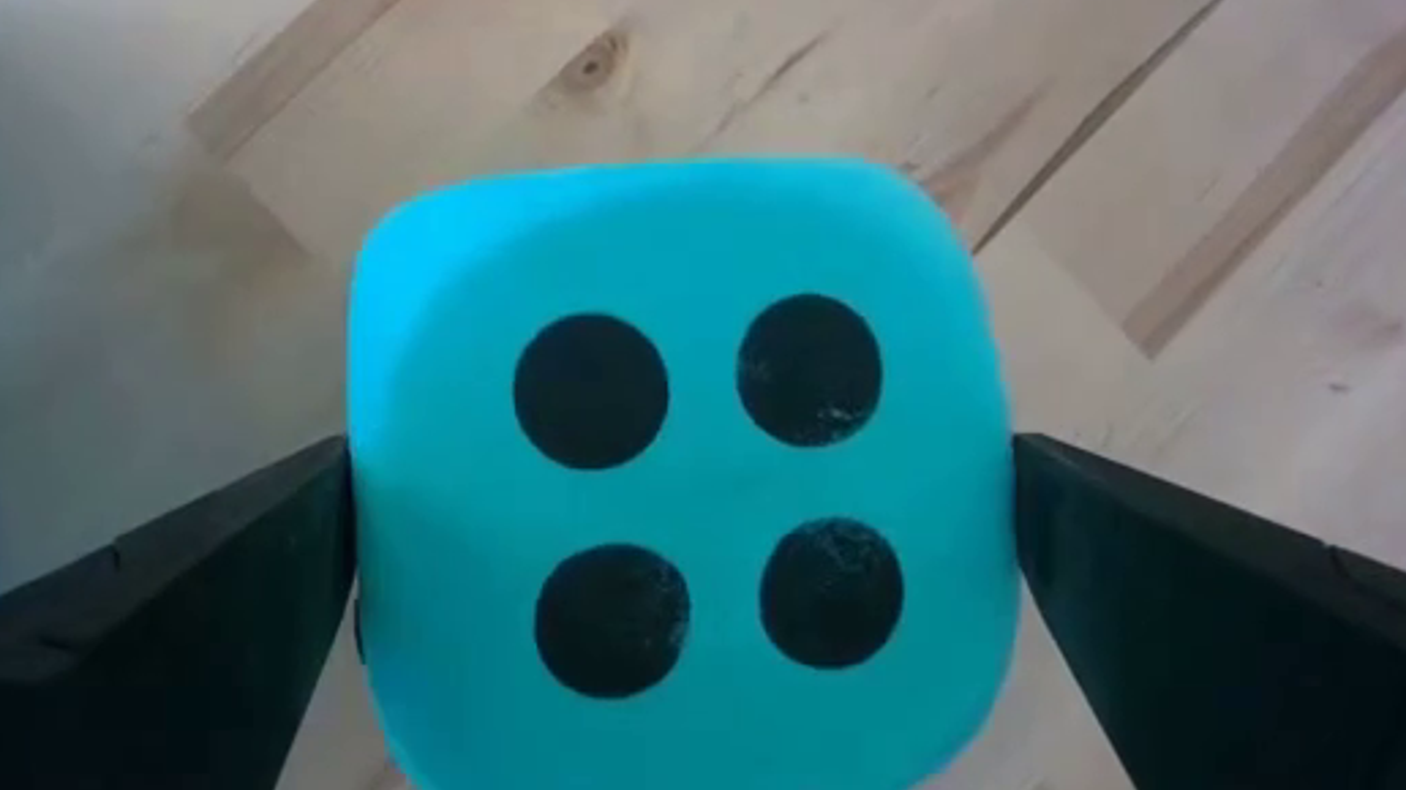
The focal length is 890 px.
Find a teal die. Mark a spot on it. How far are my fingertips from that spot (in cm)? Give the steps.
Where the fingertips would meet: at (691, 466), depth ≈ 11.0 cm
Teal die: at (685, 469), depth ≈ 10.0 cm
Ahead = object depth - fingertip depth = 10.0 - 11.0 = -1.0 cm
Right of the fingertips ≈ -0.2 cm
Down from the fingertips ≈ -0.1 cm
Distance = √(ahead² + right² + down²) = √((-1.0)² + (-0.2)² + (-0.1)²) = 1.0 cm
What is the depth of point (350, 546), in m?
0.100
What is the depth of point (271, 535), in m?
0.082
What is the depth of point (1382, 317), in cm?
19.3
